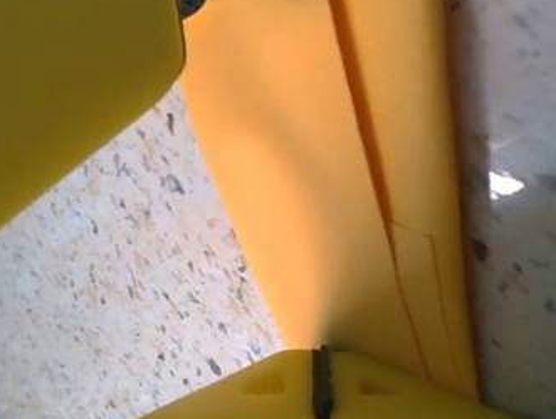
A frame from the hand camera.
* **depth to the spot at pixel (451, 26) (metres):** 0.062
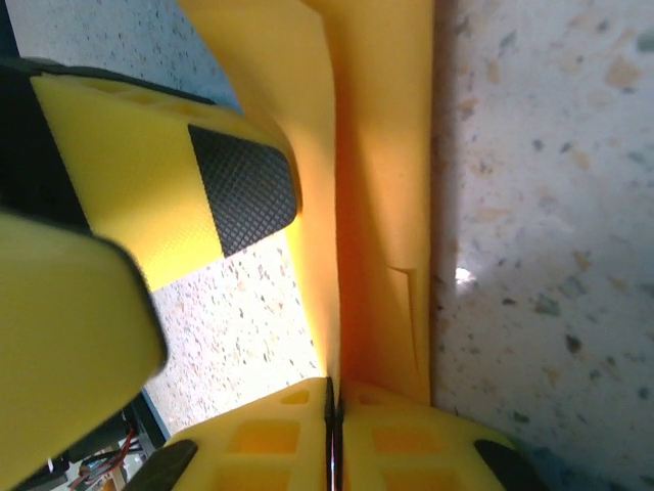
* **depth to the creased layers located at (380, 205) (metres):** 0.068
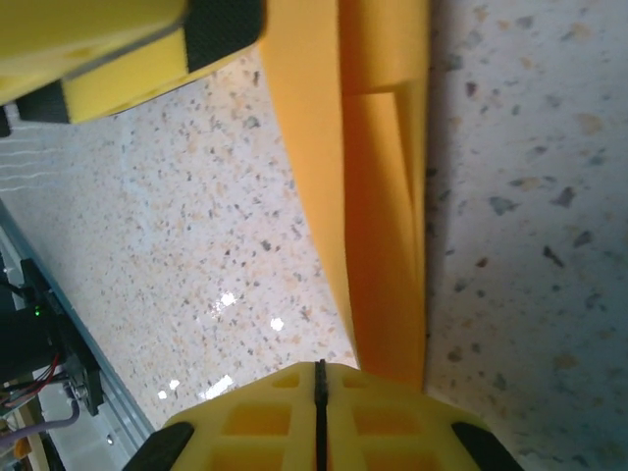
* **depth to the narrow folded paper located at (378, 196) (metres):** 0.081
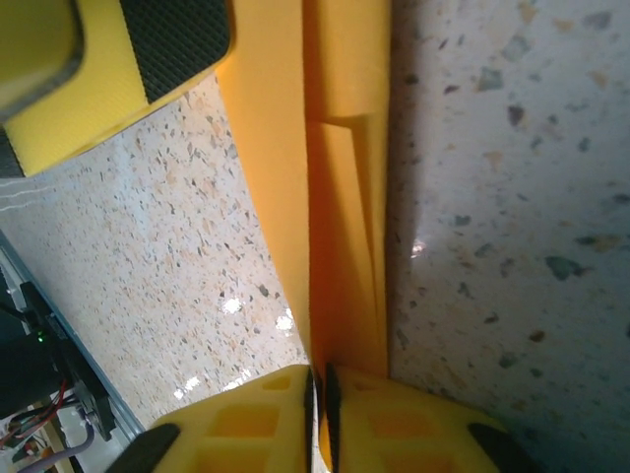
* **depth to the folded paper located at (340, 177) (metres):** 0.069
